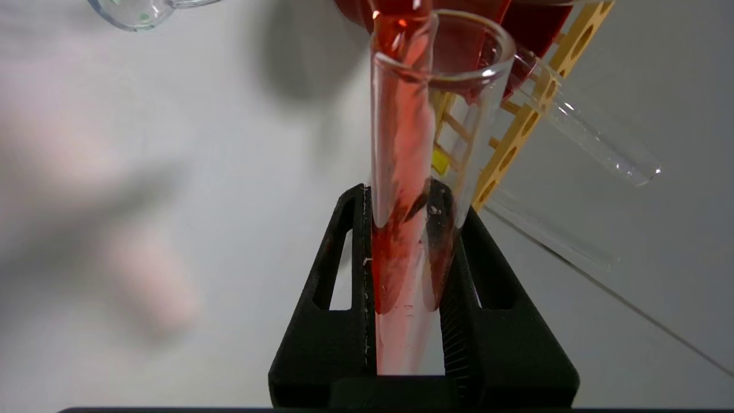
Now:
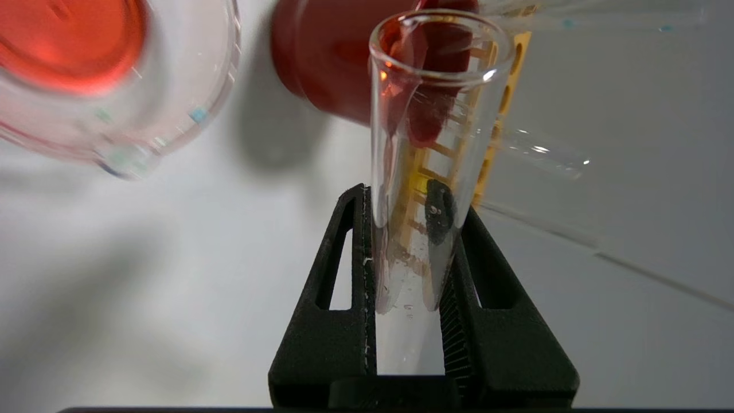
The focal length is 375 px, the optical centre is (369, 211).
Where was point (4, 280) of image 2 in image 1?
out of view
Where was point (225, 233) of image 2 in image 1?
[223, 160]
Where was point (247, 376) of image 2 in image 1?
[204, 332]
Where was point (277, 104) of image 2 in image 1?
[324, 16]
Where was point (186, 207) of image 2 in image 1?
[186, 111]
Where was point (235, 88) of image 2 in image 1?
out of view
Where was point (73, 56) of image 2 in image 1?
out of view
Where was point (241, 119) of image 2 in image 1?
[280, 18]
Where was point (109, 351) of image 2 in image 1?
[44, 274]
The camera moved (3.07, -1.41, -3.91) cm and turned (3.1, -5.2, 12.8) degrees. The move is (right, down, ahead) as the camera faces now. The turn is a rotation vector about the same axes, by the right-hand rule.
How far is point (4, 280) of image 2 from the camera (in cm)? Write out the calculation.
Same point in image 1: out of view, so can't triangulate
Estimated depth: about 14.6 cm
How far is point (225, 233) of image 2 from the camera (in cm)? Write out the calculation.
Same point in image 1: (223, 160)
Lens distortion: small
Corrected for the turn = (223, 160) rotated by (-3.1, 5.2, -12.8) degrees = (256, 210)
Disparity in x = 256 - 225 = 31 px
Pixels from centre = 256 - 369 = -113 px
Depth = (focal length * move right - pixels from centre * move ahead) / disparity = (375 * 3.07 - (-113) * (-3.91)) / 31 = (1151.25 - 441.83) / 31 = 709.42 / 31 = 22.9 cm
